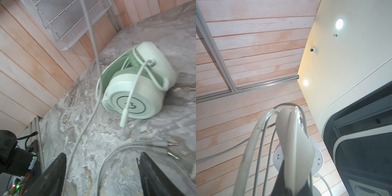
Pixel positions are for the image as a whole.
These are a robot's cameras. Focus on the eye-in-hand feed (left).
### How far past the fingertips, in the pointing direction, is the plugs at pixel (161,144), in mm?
61 millimetres

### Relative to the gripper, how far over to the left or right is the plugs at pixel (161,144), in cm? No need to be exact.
right by 10 centimetres

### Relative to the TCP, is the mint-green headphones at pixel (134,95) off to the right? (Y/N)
Y

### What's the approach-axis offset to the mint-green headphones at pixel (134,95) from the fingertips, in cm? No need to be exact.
9 centimetres

